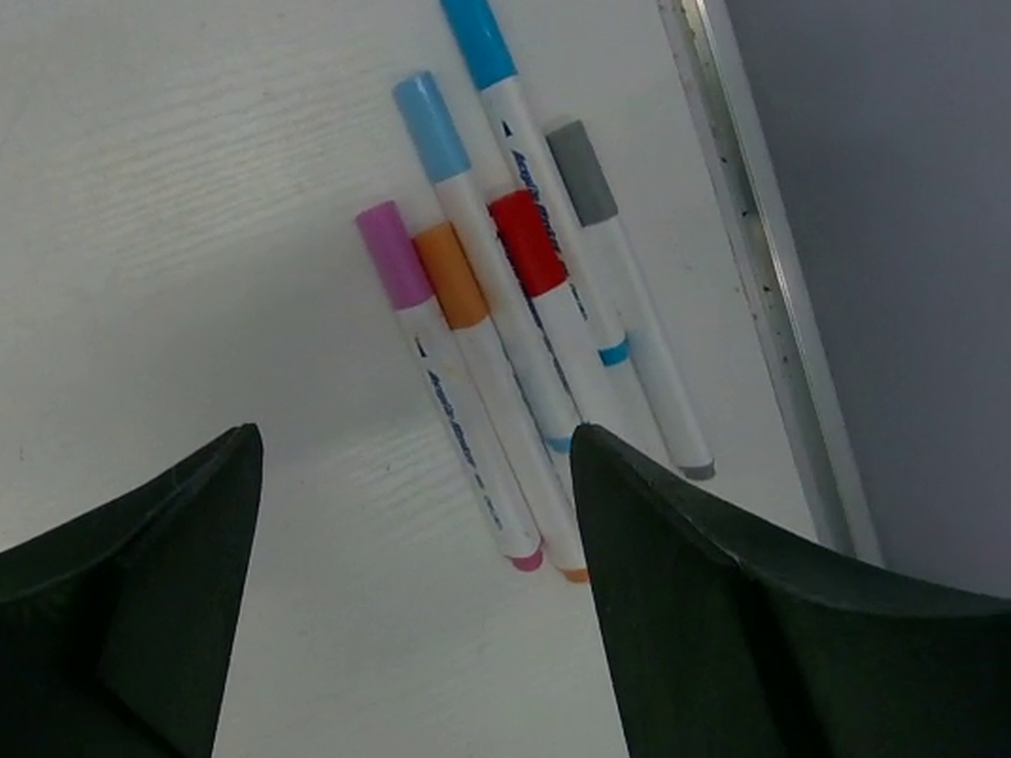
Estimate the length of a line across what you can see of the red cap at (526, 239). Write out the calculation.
Real size ≈ 3.1 cm
Edge pixels: (507, 194), (549, 290)
Size in the image = sqrt((549 - 507)^2 + (290 - 194)^2) = 105 px
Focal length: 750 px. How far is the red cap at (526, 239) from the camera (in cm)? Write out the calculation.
Distance = focal length * real size / size in the image = 750 * 3.1 / 105 = 22.1 cm
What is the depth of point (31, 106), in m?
0.20
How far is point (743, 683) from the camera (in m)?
0.07
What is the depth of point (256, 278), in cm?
21.4
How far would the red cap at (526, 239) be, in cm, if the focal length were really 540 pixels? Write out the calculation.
Distance = focal length * real size / size in the image = 540 * 3.1 / 105 = 15.9 cm
